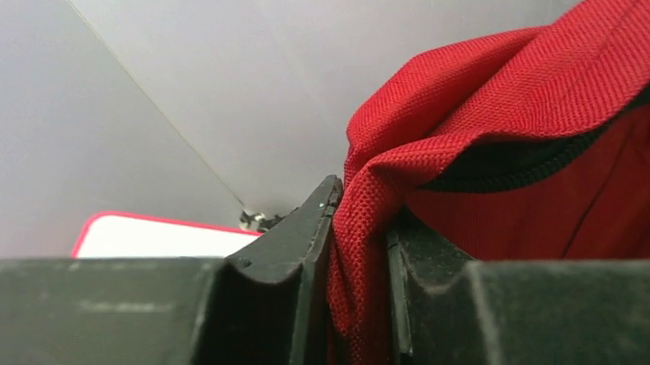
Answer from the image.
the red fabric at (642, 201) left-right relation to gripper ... Right
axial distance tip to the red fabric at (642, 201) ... 0.014m
